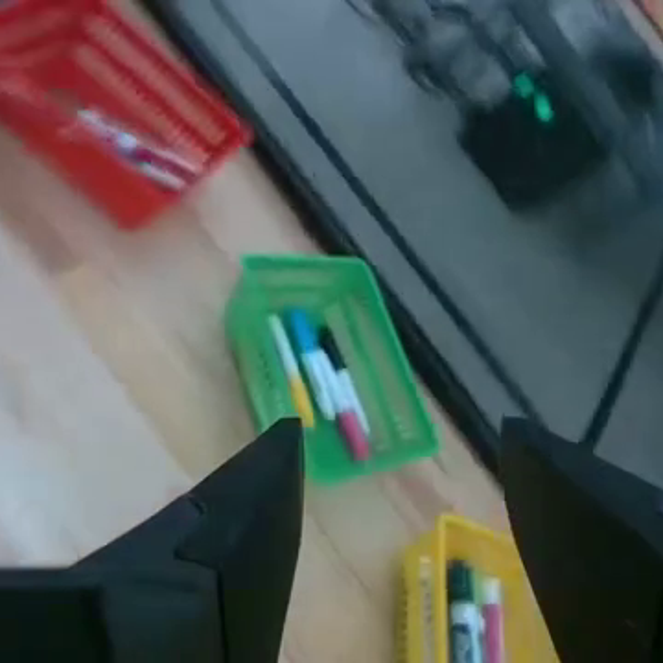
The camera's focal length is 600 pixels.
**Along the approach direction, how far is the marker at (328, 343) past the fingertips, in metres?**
Approx. 0.325 metres.

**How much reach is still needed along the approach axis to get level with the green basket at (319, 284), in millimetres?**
I'd say 334 millimetres.

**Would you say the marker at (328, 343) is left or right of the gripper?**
Left, no doubt.

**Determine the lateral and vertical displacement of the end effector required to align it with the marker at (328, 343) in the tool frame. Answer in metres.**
The alignment correction needed for the marker at (328, 343) in gripper coordinates is 0.023 metres to the left and 0.110 metres down.

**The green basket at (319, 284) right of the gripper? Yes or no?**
no

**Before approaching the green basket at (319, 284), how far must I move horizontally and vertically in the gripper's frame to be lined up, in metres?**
The gripper should go 0.029 metres to the left and 0.067 metres down.

